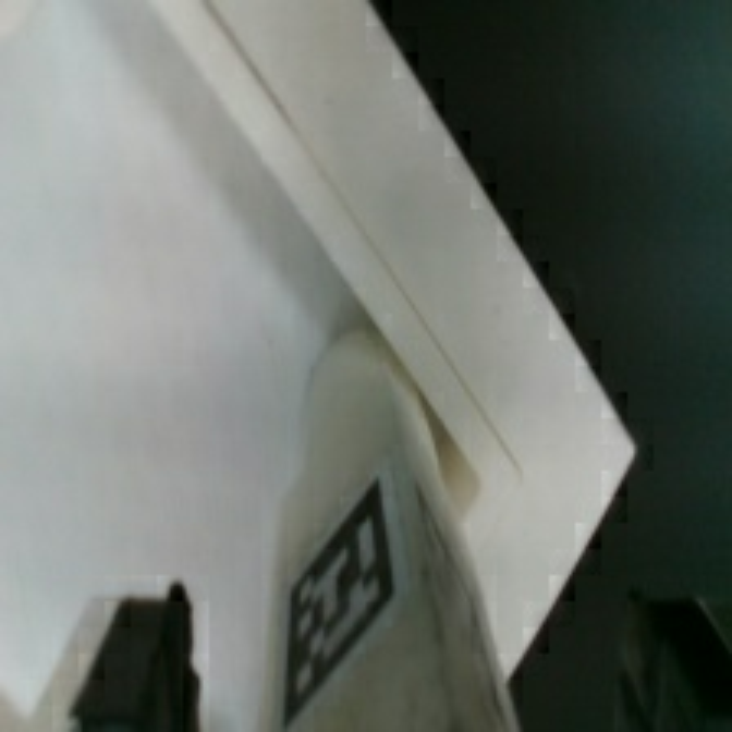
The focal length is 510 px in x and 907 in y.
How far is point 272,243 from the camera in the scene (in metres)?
0.134

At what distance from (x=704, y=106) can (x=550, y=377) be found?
0.219 ft

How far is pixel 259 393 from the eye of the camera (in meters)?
0.141

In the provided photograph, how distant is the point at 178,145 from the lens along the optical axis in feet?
0.420

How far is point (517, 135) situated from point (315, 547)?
3.28 inches

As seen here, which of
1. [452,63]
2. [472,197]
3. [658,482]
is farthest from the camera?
[658,482]

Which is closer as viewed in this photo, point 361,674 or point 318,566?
point 361,674

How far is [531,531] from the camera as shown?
0.125m

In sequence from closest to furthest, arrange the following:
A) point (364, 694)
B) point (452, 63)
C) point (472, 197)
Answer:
point (364, 694), point (472, 197), point (452, 63)

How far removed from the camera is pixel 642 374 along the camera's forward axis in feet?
0.496

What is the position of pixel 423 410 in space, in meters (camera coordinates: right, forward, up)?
(0.012, 0.123, -0.007)

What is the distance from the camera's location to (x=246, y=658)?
0.506 ft

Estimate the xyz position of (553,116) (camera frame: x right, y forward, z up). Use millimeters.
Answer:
(48, 136, 36)

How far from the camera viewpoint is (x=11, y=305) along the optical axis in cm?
13.1

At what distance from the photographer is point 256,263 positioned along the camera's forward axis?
0.134 m

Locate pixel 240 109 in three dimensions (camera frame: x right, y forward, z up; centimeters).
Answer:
(-2.6, 10.3, 2.8)

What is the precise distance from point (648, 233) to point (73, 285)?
15.4cm

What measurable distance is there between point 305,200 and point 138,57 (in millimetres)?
50

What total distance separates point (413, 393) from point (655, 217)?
0.077 m

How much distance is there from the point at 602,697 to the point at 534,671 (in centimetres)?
2.5

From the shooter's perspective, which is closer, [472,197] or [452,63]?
[472,197]

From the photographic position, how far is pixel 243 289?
5.33 inches

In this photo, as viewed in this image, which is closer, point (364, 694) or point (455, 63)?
point (364, 694)
